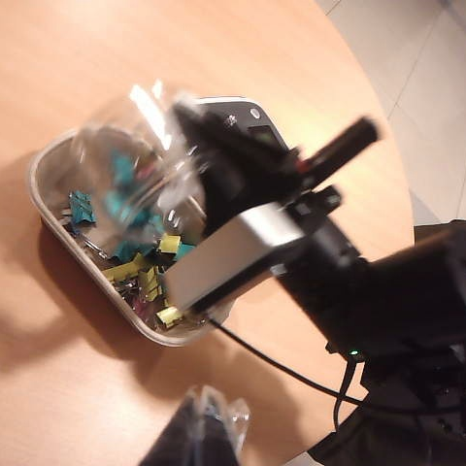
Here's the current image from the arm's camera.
How should I move, left or right, to get my gripper in line with the clips at (145,273)?
Left
What is the projected distance from the fingertips to the clips at (145,273) along the approach direction (inches)?
9.1 inches
